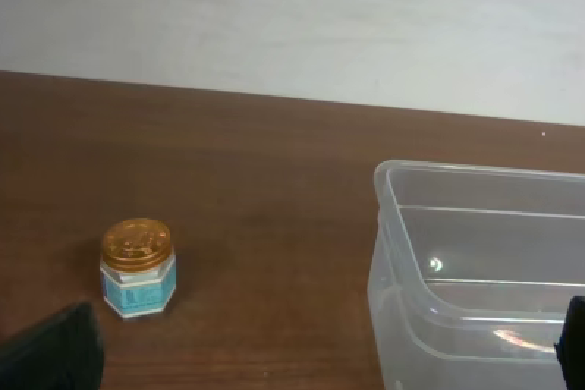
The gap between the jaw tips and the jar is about 215 mm.
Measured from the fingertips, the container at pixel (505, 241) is 287 mm away.
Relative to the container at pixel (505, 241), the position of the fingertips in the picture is lower.
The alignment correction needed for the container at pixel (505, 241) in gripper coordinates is 125 mm right and 139 mm down.
